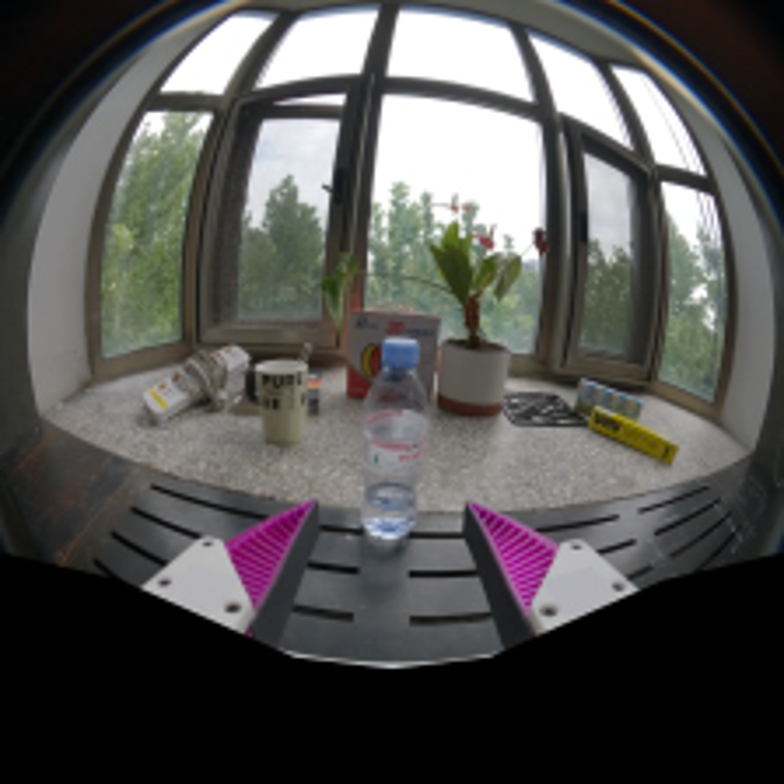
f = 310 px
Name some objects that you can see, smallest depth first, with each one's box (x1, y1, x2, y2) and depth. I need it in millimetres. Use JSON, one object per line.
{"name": "clear plastic water bottle", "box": [360, 336, 430, 539], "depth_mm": 265}
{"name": "white mug", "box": [256, 360, 308, 444], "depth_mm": 463}
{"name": "white power strip", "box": [144, 346, 248, 424], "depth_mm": 523}
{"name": "yellow box", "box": [588, 406, 679, 466], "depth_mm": 598}
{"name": "potted plant", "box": [322, 220, 522, 416], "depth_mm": 654}
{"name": "red and white box", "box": [346, 312, 441, 399], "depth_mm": 696}
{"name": "battery pack", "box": [574, 378, 644, 420], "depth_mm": 710}
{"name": "black metal trivet", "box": [504, 392, 588, 427], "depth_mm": 746}

